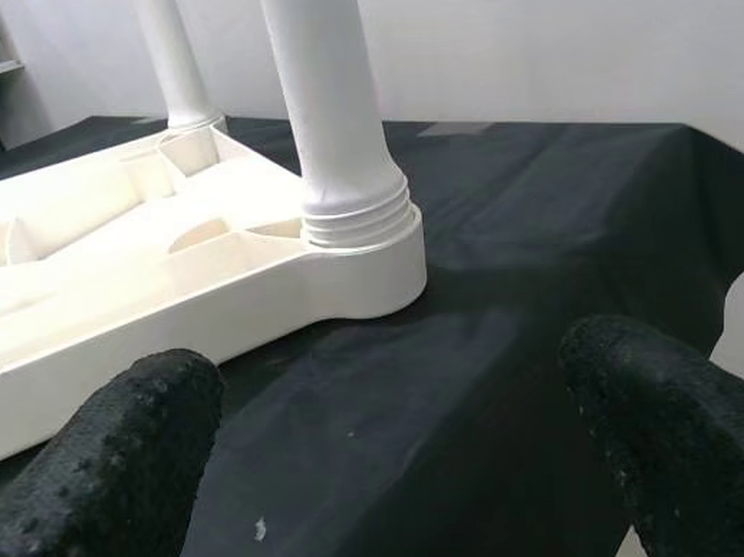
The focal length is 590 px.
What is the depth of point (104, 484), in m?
0.063
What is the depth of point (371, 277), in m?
0.275
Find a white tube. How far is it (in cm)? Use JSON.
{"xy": [359, 206], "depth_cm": 26.3}
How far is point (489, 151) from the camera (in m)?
0.479
